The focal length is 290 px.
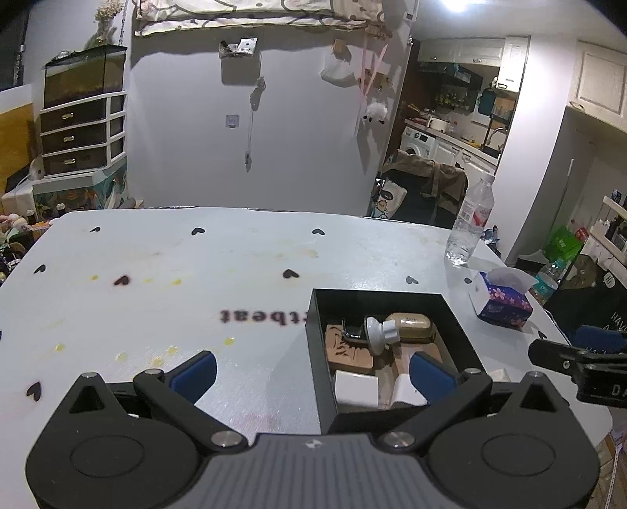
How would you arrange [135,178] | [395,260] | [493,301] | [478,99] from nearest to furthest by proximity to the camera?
[493,301], [395,260], [135,178], [478,99]

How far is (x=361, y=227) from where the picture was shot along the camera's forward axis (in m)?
0.67

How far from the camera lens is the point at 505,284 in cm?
46.6

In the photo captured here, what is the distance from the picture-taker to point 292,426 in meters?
0.29

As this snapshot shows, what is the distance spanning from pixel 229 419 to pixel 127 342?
172mm

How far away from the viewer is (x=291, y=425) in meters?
0.29

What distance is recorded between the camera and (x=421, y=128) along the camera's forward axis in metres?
2.50

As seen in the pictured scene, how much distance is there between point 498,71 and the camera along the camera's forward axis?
156.8 centimetres

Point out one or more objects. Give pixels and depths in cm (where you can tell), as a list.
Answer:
- water bottle [470, 223]
- black box [318, 329]: 32.0 cm
- tissue box [502, 302]: 44.8 cm
- table [157, 282]: 41.9 cm
- gold case [410, 324]: 38.1 cm
- white knob [378, 335]: 35.1 cm

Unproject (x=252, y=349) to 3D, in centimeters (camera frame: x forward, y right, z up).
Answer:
(35.8, -7.5, -7.9)

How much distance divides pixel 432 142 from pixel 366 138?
1.70 m

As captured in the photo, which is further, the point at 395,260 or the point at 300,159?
the point at 300,159

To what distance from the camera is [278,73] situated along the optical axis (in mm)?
895

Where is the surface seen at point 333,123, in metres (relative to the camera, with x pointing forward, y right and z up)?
(1.062, 0.086, 0.666)

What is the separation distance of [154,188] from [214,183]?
0.27 meters

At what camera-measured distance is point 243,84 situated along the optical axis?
90.4 centimetres

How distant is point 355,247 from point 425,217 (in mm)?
841

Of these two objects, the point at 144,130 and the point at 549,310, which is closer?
the point at 144,130
